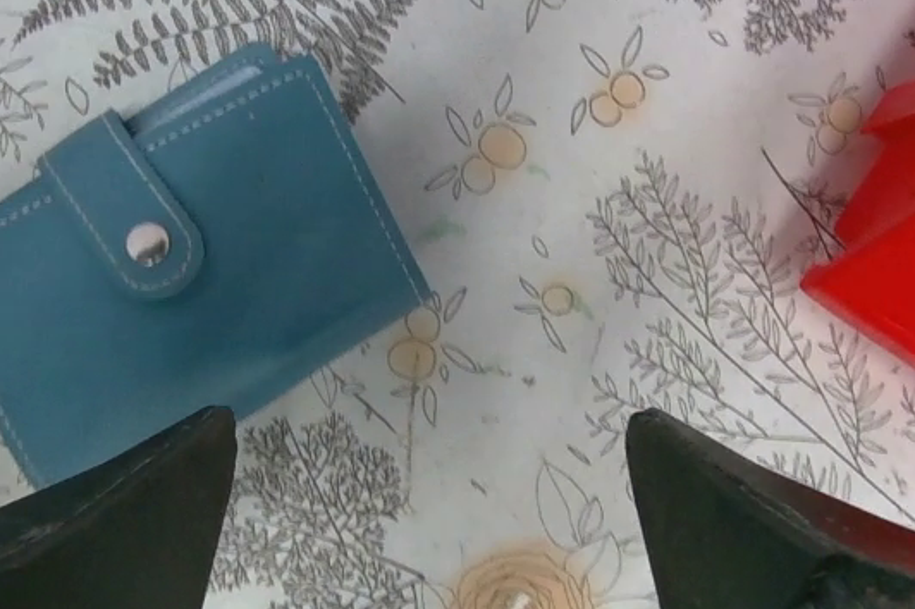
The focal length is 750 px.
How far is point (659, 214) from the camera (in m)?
0.200
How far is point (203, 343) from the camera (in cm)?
17.2
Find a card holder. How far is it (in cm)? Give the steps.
Location: (191, 262)
Endpoints: (93, 119), (241, 414)
Apparent span = sqrt((241 - 93)**2 + (414 - 119)**2) = 330 px
Real span ~ 7.7 cm
Depth = focal length * real span / apparent span = 750 * 7.7 / 330 = 17.5 cm
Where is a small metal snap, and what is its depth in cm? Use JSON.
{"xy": [145, 236], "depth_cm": 16.6}
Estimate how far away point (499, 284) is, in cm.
19.8
